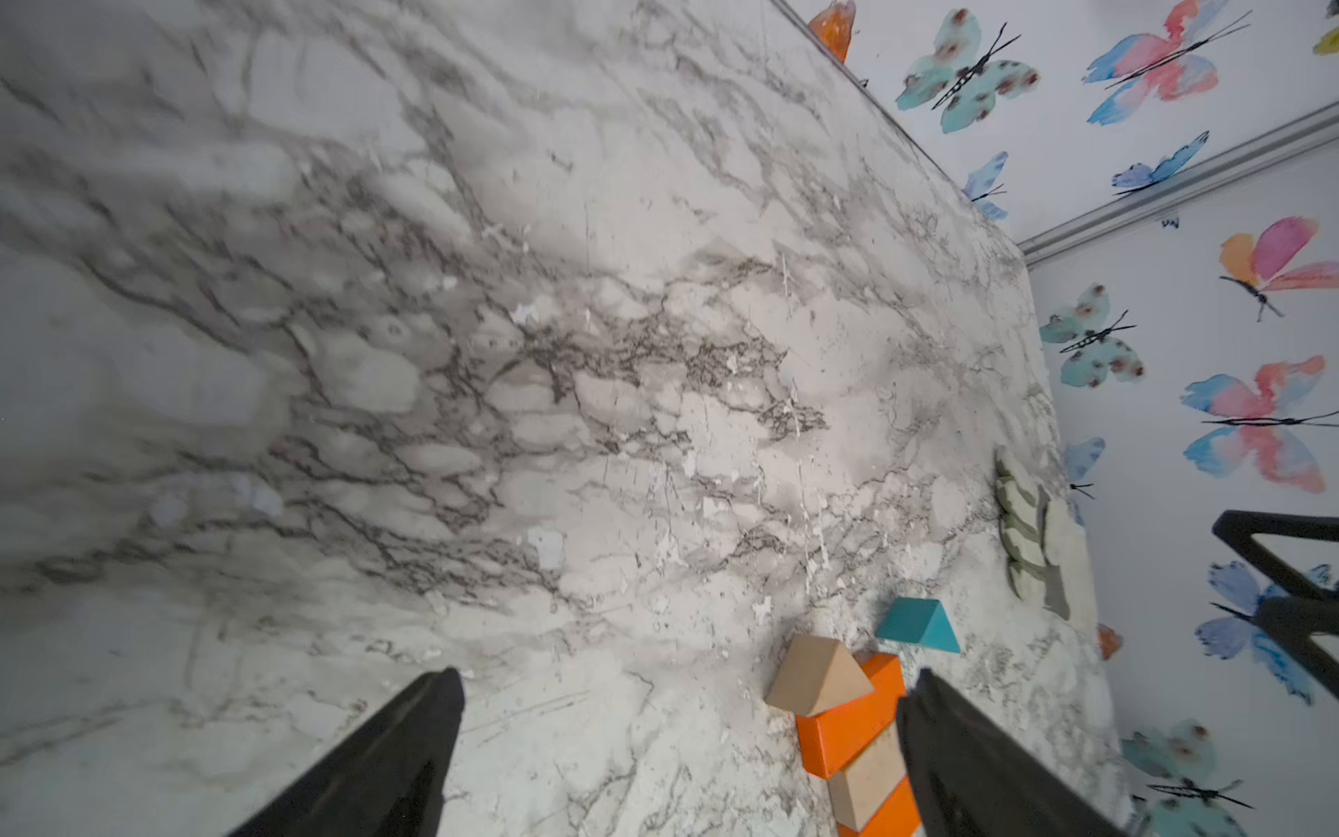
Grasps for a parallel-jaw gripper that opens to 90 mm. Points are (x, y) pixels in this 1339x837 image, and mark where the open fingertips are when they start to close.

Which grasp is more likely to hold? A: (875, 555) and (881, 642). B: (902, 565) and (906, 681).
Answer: B

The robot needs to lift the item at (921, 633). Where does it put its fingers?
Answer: [[902, 580], [906, 664]]

